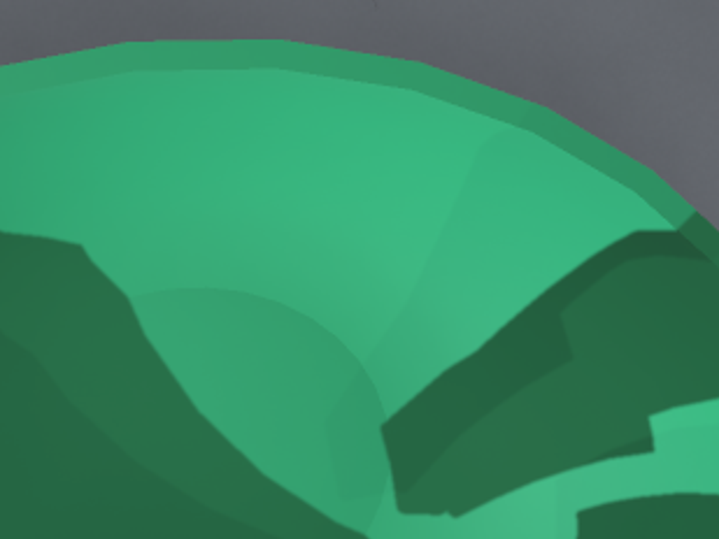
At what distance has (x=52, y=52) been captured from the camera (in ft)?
0.53

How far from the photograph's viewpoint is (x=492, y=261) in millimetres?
169

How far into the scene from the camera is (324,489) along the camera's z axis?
19.7 cm

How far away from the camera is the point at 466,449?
0.644 ft

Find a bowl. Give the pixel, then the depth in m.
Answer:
[168, 454], 0.189 m

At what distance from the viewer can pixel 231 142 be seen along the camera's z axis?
15.2 centimetres

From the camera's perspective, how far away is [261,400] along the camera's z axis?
0.617ft

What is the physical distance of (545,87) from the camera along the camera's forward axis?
180 millimetres
